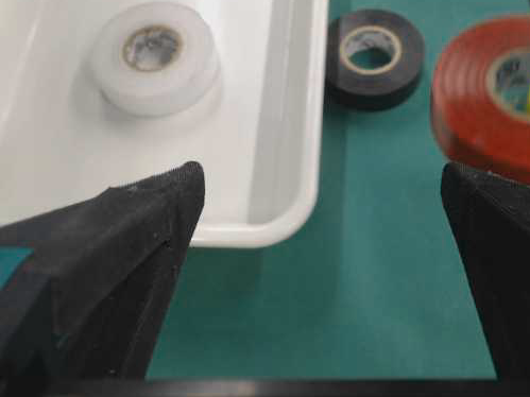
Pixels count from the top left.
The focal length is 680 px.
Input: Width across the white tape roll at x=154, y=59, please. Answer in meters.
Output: 0.074 m.
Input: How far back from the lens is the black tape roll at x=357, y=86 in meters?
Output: 0.402 m.
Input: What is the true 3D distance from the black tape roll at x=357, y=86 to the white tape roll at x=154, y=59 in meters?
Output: 0.131 m.
